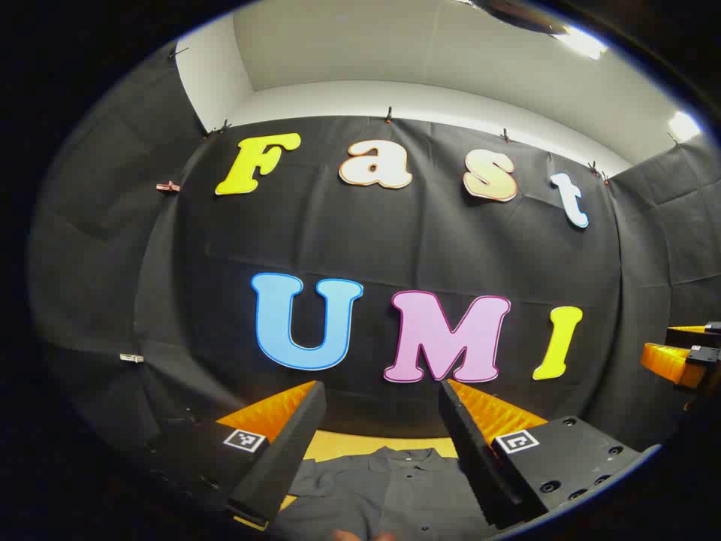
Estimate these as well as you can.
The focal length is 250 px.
Between the surface at column 351, row 172 and the surface at column 297, row 396, the one that comes first in depth is the surface at column 297, row 396.
Relative to the camera, the surface at column 489, row 326 sits at a depth of 62.0 cm.
Between the surface at column 420, row 257 and the surface at column 489, row 326, the distance is 31.6 cm.
The vector from the yellow table located at column 354, row 445 to the surface at column 204, row 282 has a length of 81.8 cm.
A string stretched from the surface at column 438, row 424 to the surface at column 351, row 172 would measure 101.4 cm.
The distance between the lens and the yellow table located at column 354, row 445 is 62.3 cm.
The camera sees the surface at column 438, row 424 at a depth of 63.4 cm.
